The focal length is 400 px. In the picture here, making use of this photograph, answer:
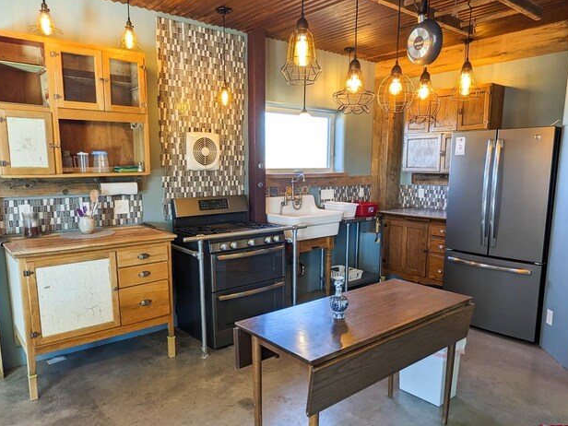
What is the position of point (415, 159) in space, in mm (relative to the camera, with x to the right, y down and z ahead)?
(1610, -649, 4854)

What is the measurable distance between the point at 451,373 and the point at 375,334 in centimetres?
84

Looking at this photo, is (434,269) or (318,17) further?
(434,269)

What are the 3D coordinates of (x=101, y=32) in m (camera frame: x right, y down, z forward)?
(-1.40, -1.39, 3.05)

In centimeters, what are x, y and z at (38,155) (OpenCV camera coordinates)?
(-164, -38, 265)

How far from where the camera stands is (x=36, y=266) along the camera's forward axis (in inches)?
94.8

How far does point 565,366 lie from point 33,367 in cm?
368

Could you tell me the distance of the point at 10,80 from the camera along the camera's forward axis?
266 centimetres

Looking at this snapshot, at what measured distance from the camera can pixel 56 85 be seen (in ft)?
8.77

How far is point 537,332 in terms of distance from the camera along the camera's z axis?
330 cm

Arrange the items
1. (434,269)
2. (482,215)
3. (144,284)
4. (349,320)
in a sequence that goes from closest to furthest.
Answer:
1. (349,320)
2. (144,284)
3. (482,215)
4. (434,269)

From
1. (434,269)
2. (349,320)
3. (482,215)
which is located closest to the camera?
(349,320)

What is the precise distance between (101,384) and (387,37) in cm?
397

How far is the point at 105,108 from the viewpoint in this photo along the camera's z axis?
9.43ft

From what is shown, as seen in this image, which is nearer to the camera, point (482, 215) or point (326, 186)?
point (482, 215)

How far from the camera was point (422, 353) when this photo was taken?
77.7 inches

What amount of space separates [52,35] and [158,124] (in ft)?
3.09

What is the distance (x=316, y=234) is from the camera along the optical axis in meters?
4.00

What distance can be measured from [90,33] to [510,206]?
11.9 ft

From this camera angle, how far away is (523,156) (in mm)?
3240

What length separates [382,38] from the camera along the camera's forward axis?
407 centimetres

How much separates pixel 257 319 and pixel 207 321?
1394 millimetres

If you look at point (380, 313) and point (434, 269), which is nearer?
point (380, 313)
